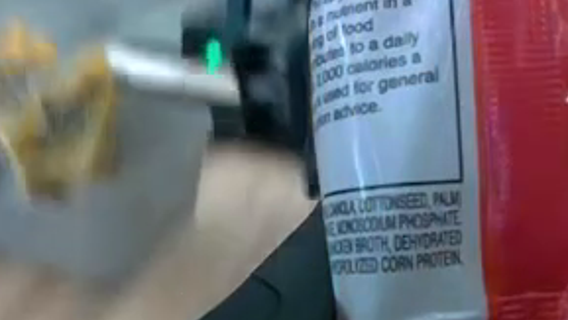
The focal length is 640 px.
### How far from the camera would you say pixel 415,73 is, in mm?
Approx. 70 millimetres.

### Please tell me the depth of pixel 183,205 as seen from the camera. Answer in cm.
Approx. 50.3 centimetres.

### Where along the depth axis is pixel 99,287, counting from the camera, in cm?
Approx. 44.8 centimetres.

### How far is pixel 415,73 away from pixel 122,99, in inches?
Approx. 19.7 inches.

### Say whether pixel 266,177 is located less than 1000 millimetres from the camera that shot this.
Yes.

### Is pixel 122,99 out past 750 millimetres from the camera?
No.

